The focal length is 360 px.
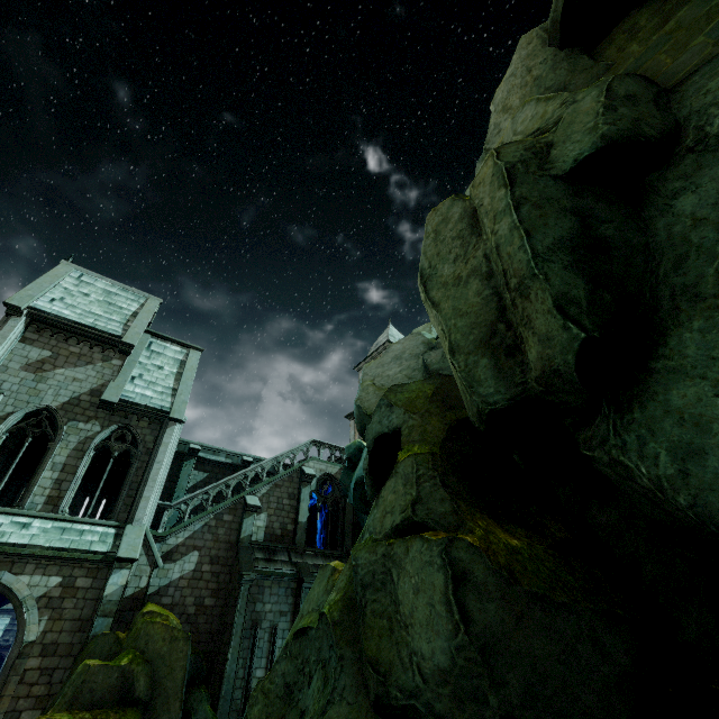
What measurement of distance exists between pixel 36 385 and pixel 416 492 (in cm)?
1875

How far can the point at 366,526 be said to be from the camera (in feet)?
21.6

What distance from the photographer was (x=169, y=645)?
1218cm

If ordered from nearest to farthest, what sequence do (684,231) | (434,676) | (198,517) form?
(434,676) → (684,231) → (198,517)

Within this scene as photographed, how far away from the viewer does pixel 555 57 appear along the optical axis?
8133 mm

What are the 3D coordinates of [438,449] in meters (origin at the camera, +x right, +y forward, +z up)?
(1.49, 6.76, -1.70)

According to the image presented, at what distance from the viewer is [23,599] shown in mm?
12492

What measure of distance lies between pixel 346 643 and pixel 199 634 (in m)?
14.9

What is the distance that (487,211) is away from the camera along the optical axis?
6.29 m

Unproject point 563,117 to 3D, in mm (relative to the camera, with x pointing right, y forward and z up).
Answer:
(3536, 6234, 4198)

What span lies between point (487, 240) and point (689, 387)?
3736 millimetres

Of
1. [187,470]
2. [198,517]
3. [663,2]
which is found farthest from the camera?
[187,470]

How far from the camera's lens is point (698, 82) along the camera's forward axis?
5391mm

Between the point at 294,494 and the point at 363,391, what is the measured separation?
35.9ft

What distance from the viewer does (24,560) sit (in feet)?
42.7

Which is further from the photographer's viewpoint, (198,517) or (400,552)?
(198,517)

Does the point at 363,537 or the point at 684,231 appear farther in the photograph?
the point at 363,537

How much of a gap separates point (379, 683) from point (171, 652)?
37.7 ft

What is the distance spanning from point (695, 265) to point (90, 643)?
63.4 ft

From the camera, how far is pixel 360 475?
56.9 ft

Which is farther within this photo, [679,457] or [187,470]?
[187,470]

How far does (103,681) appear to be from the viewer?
1039 cm

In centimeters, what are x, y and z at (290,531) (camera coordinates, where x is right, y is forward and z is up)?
(-391, 2033, -975)
